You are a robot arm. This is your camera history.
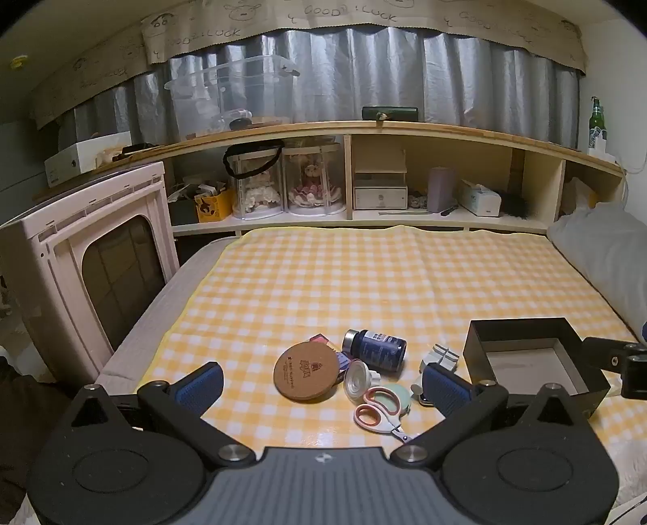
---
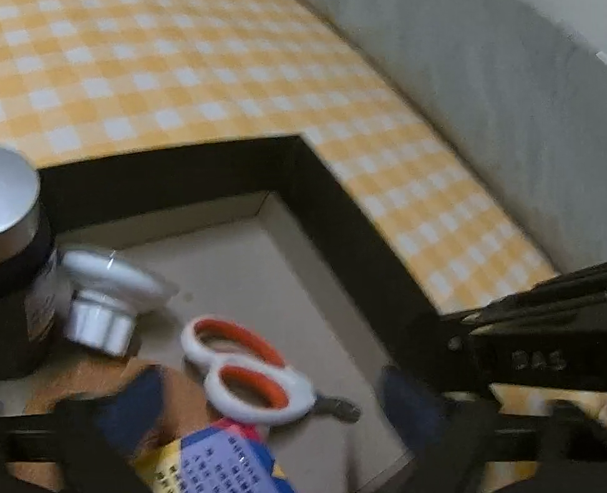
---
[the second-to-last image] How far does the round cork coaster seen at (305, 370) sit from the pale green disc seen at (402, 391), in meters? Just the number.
0.138
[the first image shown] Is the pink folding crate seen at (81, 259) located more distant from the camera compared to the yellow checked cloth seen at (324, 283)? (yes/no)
No
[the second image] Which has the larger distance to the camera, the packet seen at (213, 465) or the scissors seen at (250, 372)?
scissors
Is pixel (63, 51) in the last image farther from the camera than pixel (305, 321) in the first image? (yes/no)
No
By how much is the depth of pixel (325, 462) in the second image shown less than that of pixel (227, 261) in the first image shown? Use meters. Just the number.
0.498
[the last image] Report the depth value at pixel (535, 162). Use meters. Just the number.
0.439
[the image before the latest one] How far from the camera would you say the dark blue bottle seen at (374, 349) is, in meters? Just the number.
0.427
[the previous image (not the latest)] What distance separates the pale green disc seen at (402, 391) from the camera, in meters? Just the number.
0.389
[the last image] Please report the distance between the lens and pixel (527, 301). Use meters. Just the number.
0.182
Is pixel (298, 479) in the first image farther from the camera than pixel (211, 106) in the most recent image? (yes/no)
No
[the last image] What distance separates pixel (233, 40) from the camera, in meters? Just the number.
0.402
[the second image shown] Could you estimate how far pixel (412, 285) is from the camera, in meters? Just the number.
0.213
